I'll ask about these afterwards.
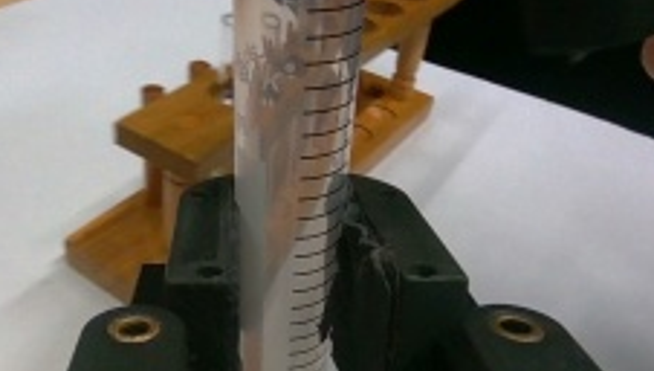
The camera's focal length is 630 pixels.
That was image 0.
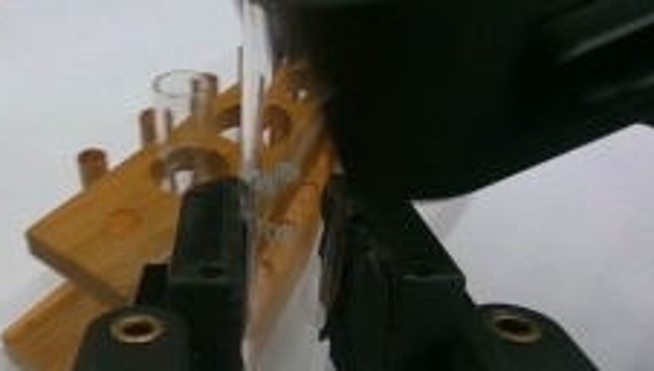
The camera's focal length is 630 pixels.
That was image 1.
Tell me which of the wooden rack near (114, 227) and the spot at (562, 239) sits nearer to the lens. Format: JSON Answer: {"answer": "wooden rack near (114, 227)"}
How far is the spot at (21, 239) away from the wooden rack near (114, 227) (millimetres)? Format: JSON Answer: {"answer_mm": 129}
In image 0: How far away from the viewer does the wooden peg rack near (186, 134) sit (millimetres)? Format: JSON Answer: {"answer_mm": 201}
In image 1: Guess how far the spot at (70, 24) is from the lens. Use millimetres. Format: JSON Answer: {"answer_mm": 407}
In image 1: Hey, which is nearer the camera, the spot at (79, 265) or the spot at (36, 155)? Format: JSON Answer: {"answer": "spot at (79, 265)"}
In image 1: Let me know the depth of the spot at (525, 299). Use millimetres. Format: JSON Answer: {"answer_mm": 277}
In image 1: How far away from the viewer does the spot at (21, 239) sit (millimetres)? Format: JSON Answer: {"answer_mm": 257}
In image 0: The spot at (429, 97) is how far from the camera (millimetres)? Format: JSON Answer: {"answer_mm": 414}
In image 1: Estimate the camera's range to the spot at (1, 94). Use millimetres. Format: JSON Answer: {"answer_mm": 336}
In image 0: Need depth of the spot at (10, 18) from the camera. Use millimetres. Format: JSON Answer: {"answer_mm": 439}
